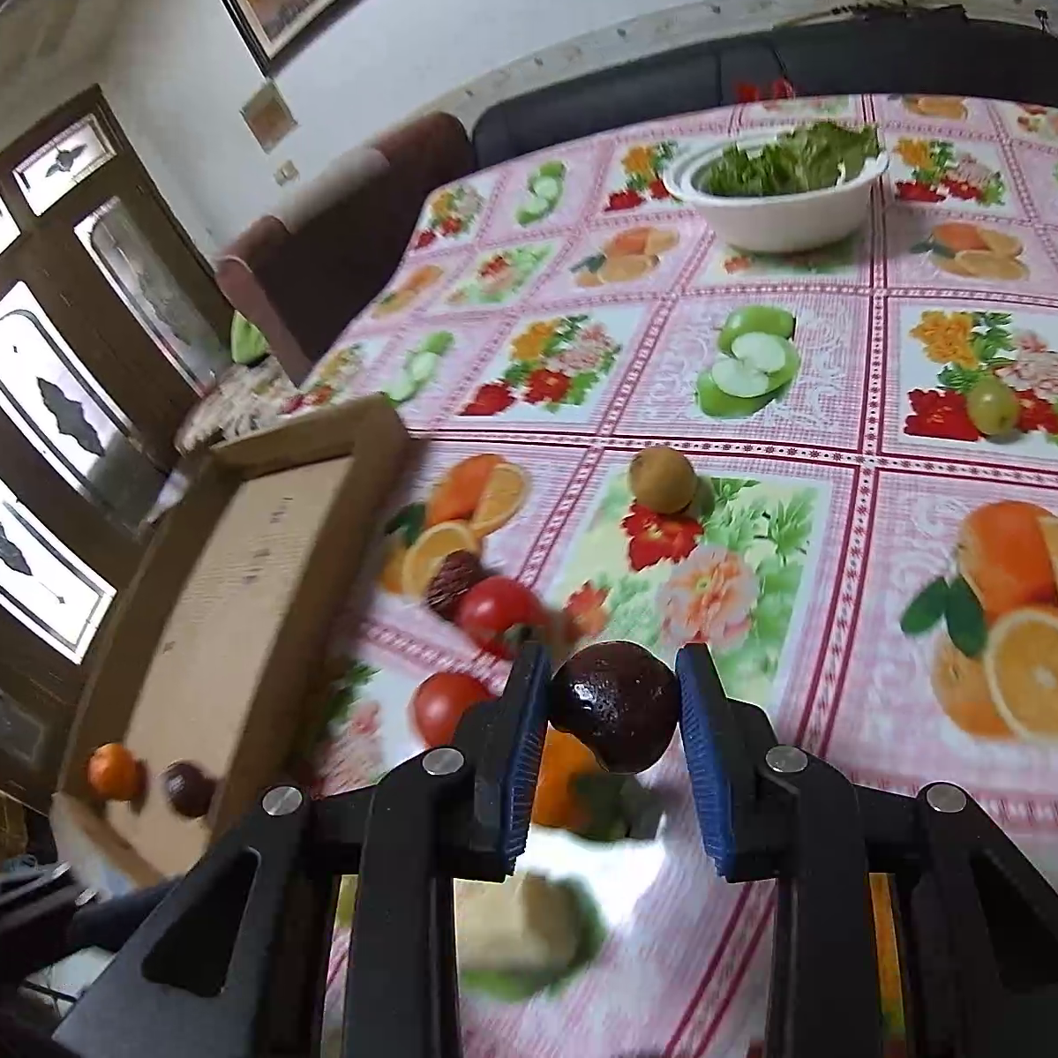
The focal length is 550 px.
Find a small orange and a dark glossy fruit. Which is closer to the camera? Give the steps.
Small orange: at (1003, 558), depth: about 14.8 cm
Dark glossy fruit: at (617, 697), depth: about 10.8 cm
Comparison: 10.8 < 14.8
Closer to the camera: dark glossy fruit
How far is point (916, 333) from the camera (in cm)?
22.4
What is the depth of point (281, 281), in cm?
109.2
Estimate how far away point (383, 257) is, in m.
1.352
